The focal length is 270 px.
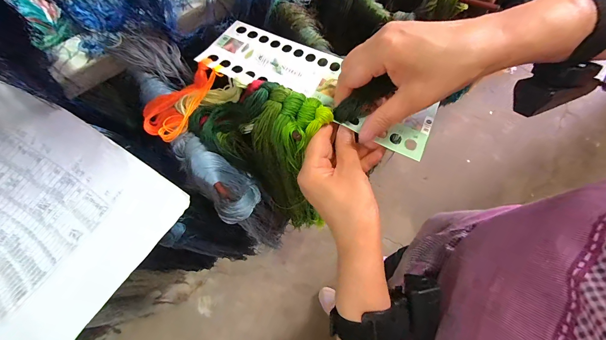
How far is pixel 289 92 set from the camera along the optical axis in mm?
285

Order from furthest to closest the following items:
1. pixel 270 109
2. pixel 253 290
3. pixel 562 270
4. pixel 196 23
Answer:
pixel 253 290, pixel 196 23, pixel 270 109, pixel 562 270

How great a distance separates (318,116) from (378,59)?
76 mm

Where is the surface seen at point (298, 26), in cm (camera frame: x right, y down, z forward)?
(-0.6, -18.9, 35.9)

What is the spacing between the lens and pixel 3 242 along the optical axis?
0.273 meters

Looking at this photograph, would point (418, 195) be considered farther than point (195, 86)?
Yes

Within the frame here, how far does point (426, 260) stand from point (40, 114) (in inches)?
21.04

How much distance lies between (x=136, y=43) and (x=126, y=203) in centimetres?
18.8

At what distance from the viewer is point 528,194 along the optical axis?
1.393m

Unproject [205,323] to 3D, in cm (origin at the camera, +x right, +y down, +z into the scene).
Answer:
(-42.1, 66.5, 117.9)

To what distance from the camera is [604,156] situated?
1.402m

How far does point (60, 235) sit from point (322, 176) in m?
0.264

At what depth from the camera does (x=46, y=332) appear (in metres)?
0.215

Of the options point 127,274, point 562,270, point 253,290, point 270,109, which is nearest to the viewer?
point 562,270

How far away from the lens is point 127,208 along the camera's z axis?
0.884 feet

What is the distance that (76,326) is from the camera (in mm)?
208

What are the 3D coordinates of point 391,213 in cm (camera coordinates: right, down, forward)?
(43.1, 20.9, 132.5)

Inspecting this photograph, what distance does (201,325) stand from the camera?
1.175 metres

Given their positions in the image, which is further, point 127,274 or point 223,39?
point 223,39

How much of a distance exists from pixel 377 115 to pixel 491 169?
1.467m

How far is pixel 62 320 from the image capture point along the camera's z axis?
21.7 centimetres

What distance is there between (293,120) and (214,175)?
0.324 feet

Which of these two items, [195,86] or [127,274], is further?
[195,86]
